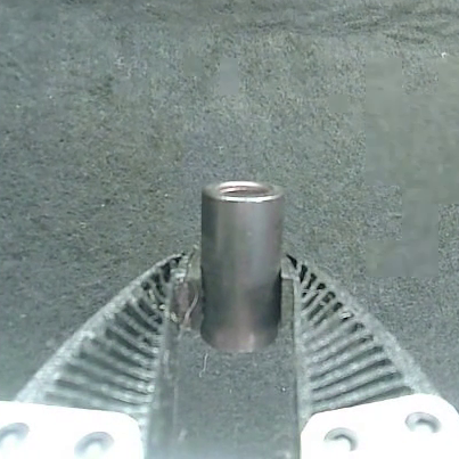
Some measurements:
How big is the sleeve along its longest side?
I'd put the sleeve at 40 millimeters.
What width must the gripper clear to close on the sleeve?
Close to 18 millimeters.
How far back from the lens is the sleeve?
Roughly 117 millimeters from the viewpoint.
